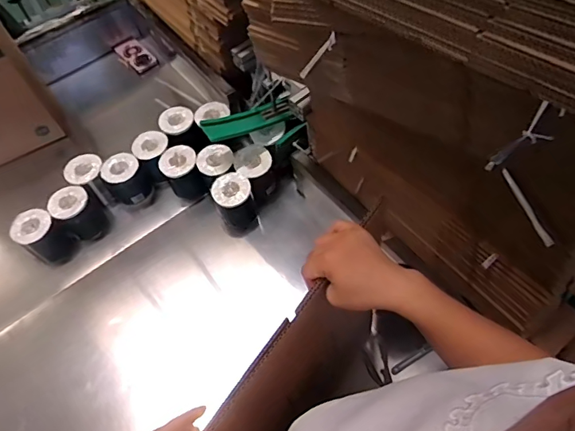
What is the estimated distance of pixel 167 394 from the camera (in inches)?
40.23

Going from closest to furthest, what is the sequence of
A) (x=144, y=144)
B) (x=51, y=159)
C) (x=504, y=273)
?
1. (x=504, y=273)
2. (x=144, y=144)
3. (x=51, y=159)

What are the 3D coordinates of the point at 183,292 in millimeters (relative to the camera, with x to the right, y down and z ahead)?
(-252, 188, 1115)

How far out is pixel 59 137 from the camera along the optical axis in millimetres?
1325

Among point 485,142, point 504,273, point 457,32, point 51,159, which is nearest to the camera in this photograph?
point 457,32

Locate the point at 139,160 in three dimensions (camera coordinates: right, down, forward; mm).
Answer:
(-368, -137, 1145)

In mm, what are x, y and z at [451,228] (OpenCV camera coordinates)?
(297, 24, 803)

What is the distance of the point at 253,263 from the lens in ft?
3.733

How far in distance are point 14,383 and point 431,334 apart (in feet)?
3.016

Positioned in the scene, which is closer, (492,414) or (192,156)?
(492,414)

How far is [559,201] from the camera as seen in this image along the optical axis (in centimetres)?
61.0

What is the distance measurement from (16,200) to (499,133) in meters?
1.299

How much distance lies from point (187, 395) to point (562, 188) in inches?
33.73

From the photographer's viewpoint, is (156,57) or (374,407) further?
(156,57)

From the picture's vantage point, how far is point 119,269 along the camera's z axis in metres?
1.114

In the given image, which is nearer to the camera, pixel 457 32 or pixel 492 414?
pixel 492 414

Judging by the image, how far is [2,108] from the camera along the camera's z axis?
4.030ft

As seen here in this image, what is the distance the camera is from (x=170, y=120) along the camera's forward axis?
1202 millimetres

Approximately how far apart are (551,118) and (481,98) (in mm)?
92

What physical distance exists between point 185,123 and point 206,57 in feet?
0.609

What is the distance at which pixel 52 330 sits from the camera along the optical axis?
3.413ft

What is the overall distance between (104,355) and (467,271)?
2.629 ft

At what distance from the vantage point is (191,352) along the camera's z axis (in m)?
1.065
